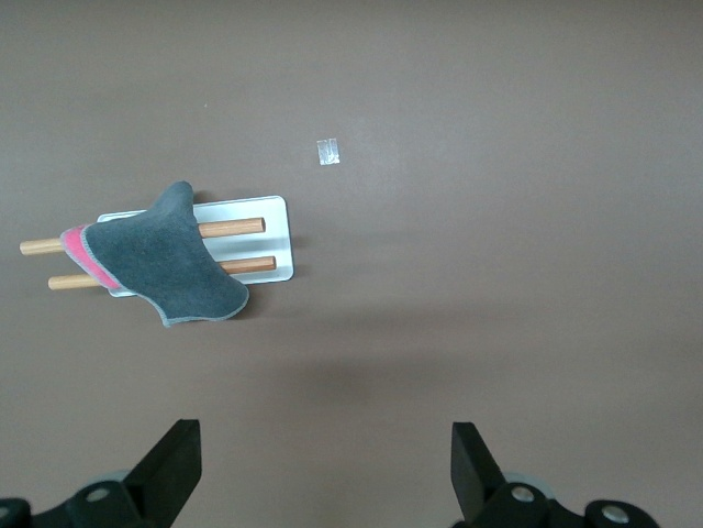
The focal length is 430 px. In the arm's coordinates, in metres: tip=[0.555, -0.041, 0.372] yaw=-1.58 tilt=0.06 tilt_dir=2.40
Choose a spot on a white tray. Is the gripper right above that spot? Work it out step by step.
White tray: pixel (271, 242)
Where the gripper would land: (359, 278)
Error right in the image ≈ -0.109 m
Error up in the image ≈ 0.047 m
Image right, in the arm's axes = (cos(yaw), sin(yaw)) = (cos(-1.58), sin(-1.58)) = (-0.009, -1.000)
Image up, in the arm's axes = (-sin(yaw), cos(yaw)) = (1.000, -0.009)
Move = error right × image right + error up × image up = -0.109 × (-0.009, -1.000) + 0.047 × (1.000, -0.009) = (0.048, 0.109) m
Target = tip + move = (0.555, -0.041) + (0.048, 0.109) = (0.603, 0.068) m
Distance to move = √(0.048² + 0.109²) = 0.119 m
Lined up (within 0.02 m)? 0.119 ≥ 0.02, so no
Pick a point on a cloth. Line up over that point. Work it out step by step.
Cloth: pixel (149, 253)
Where the gripper would land: (359, 278)
Error right in the image ≈ -0.198 m
Error up in the image ≈ 0.048 m
Image right, in the arm's axes = (cos(yaw), sin(yaw)) = (cos(-1.58), sin(-1.58)) = (-0.009, -1.000)
Image up, in the arm's axes = (-sin(yaw), cos(yaw)) = (1.000, -0.009)
Move = error right × image right + error up × image up = -0.198 × (-0.009, -1.000) + 0.048 × (1.000, -0.009) = (0.050, 0.198) m
Target = tip + move = (0.555, -0.041) + (0.050, 0.198) = (0.605, 0.157) m
Distance to move = √(0.050² + 0.198²) = 0.204 m
Lined up before moving (within 0.02 m)? 0.204 ≥ 0.02, so no
